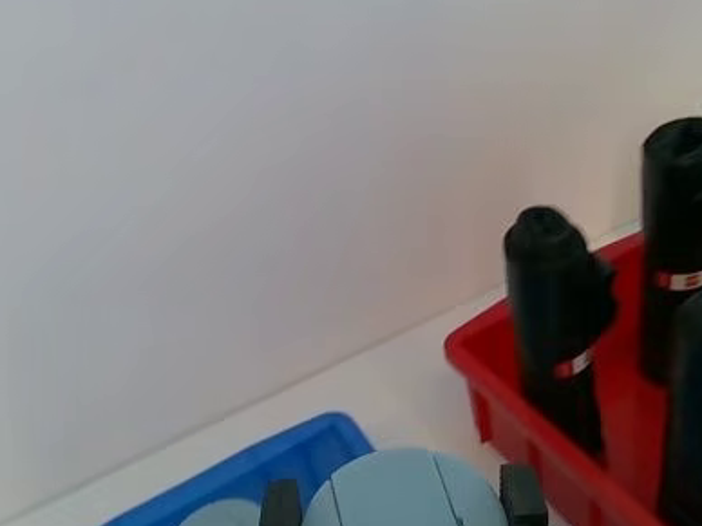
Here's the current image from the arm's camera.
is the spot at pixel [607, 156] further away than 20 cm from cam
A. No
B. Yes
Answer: B.
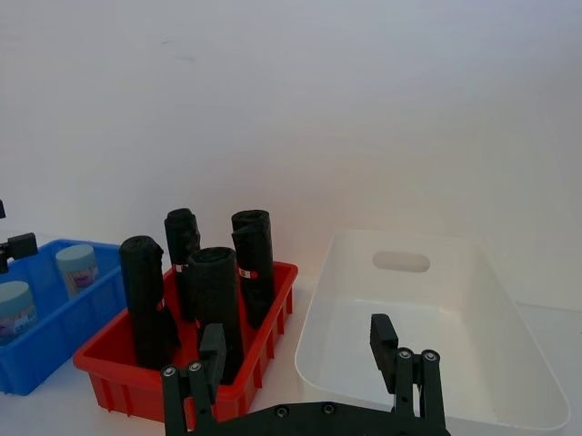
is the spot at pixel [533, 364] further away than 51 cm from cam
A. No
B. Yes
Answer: A.
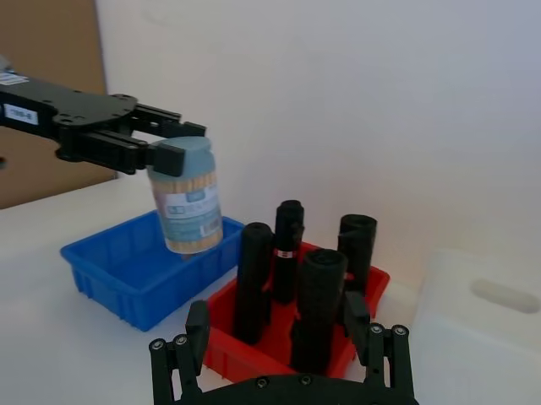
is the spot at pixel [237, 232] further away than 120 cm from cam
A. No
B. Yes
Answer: A.
